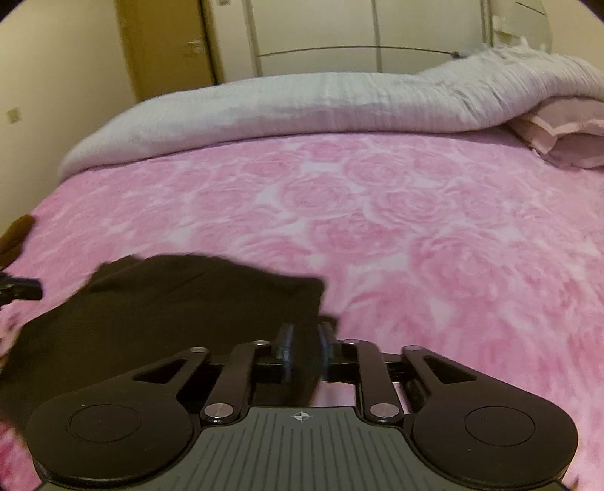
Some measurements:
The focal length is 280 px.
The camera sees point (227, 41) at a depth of 69.2 inches.
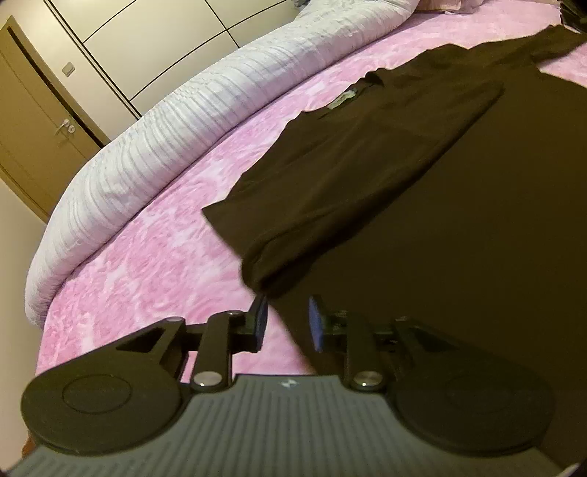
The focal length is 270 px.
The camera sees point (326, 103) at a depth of 18.0 inches.
